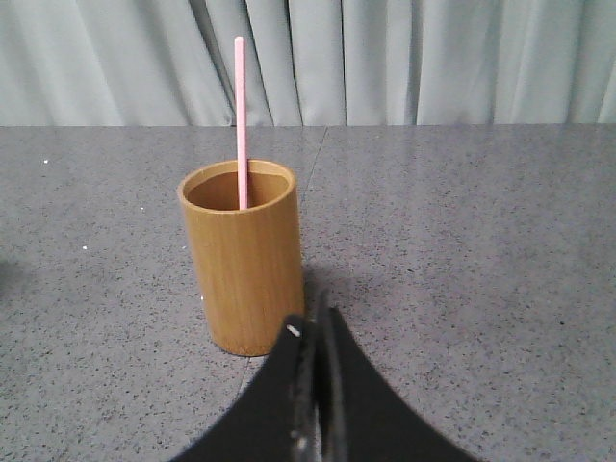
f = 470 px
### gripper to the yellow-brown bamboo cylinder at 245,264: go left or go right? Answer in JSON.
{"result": "left"}

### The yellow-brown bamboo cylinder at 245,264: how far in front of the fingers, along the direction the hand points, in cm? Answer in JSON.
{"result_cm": 18.5}

